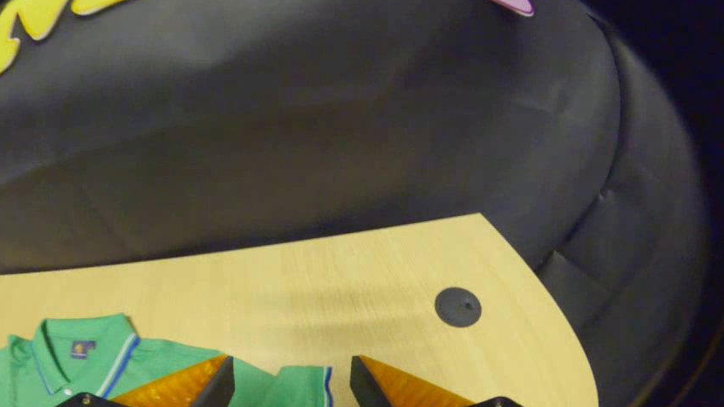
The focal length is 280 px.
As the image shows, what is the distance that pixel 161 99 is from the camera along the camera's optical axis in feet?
0.533

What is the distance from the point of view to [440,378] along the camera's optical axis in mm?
193

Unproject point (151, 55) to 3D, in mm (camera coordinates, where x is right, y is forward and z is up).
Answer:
(-146, 134, 142)

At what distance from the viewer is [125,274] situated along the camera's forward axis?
0.232 meters

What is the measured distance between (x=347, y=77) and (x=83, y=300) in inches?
16.28

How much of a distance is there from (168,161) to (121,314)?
0.635 feet

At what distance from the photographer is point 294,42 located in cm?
18.1

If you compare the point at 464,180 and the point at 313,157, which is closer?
the point at 313,157

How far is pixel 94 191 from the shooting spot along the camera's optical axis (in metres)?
0.175

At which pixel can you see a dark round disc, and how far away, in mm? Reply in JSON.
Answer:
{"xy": [458, 306], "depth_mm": 265}

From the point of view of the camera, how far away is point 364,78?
9.01 inches

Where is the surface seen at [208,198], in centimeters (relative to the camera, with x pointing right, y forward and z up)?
(-15.3, 24.6, 0.9)

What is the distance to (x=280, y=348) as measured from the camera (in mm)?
202

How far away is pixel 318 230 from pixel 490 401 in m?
0.301

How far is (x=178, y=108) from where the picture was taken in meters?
0.175

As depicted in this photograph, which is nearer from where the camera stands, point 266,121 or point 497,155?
point 266,121

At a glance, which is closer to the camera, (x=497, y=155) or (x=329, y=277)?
(x=329, y=277)

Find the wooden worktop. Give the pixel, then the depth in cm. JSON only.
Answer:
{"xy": [275, 299], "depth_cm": 24.8}

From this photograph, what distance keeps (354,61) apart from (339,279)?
0.802 ft
